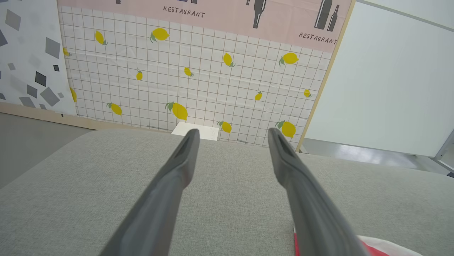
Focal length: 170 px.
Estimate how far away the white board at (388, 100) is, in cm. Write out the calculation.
Actual size ≈ 79.4 cm
Opposite edges: (375, 148), (412, 19)
Size in pixels = sqrt((412 - 375)^2 + (148 - 19)^2) = 134 px
Distance = focal length * actual size / size in pixels = 170 * 79.4 / 134 = 100.7 cm
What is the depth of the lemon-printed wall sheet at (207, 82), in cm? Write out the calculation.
Actual size ≈ 123.4 cm
Opposite edges: (65, 60), (314, 99)
Size in pixels = sqrt((314 - 65)^2 + (99 - 60)^2) = 252 px
Distance = focal length * actual size / size in pixels = 170 * 123.4 / 252 = 83.2 cm
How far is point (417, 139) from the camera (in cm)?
114.3
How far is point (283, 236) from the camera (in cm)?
22.0
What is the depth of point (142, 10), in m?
0.712
